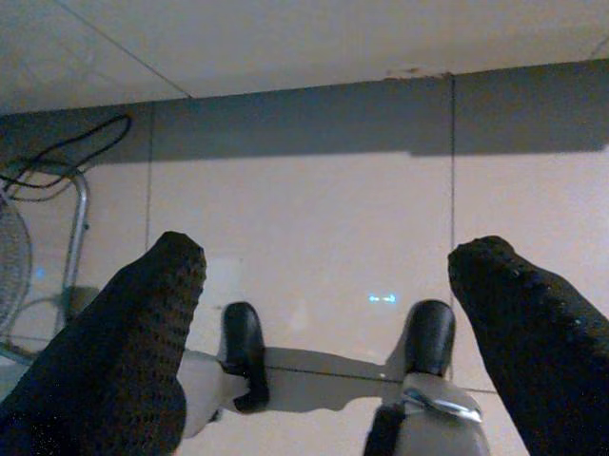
> The spot at pixel (1, 290) and the spot at pixel (258, 215): which is further from the camera?
The spot at pixel (1, 290)
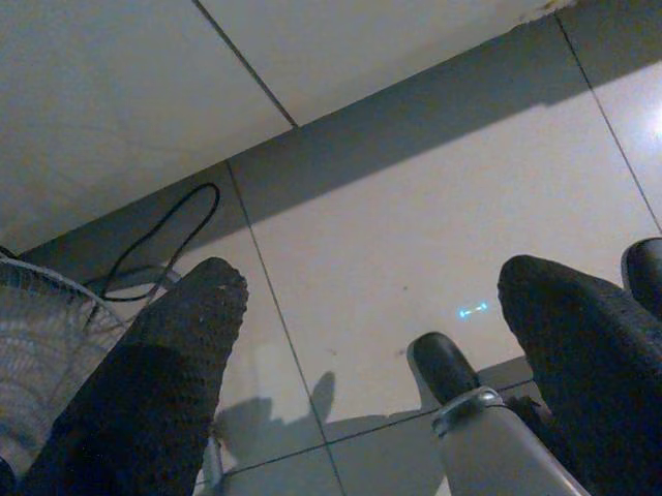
> The spot at pixel (38, 364) and the spot at pixel (591, 154): which is further from the camera?
The spot at pixel (591, 154)
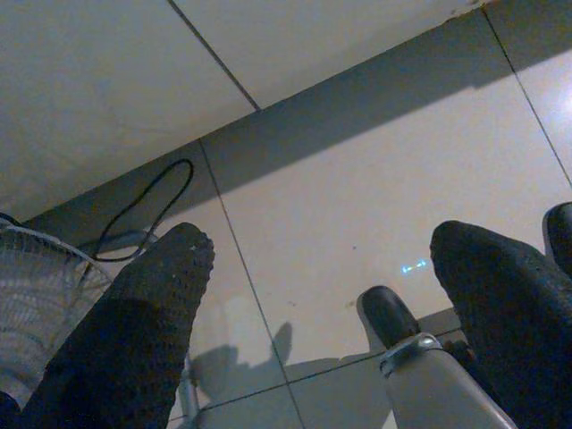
> The spot at pixel (275, 223) and the spot at pixel (238, 39): which is further from the camera?
The spot at pixel (275, 223)
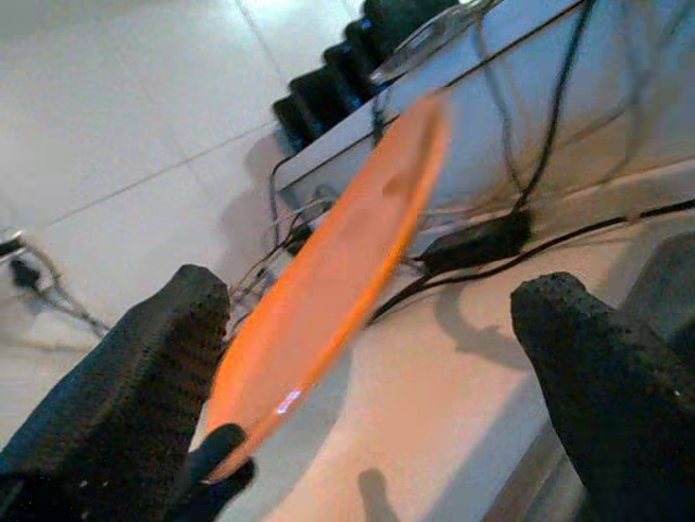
> The spot at pixel (235, 374) and the spot at pixel (509, 496): which is further from the camera?
The spot at pixel (235, 374)
